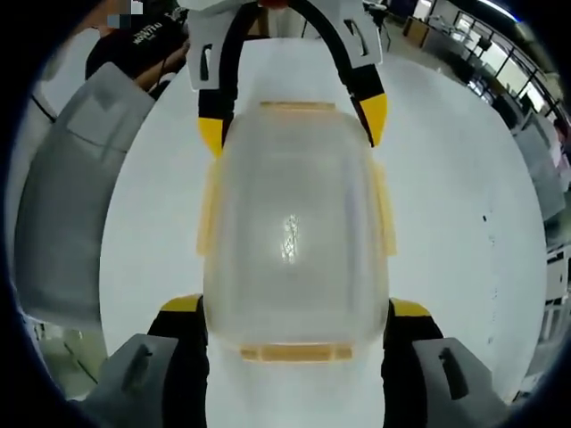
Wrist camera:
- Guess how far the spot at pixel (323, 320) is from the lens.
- Maybe 9 cm.
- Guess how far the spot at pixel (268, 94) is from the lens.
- Maybe 24 cm.
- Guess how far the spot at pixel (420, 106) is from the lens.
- Maybe 25 cm.
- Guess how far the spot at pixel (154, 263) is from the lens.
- Maybe 17 cm.
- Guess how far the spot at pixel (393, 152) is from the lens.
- Maybe 21 cm.
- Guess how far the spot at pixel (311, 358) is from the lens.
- Maybe 8 cm.
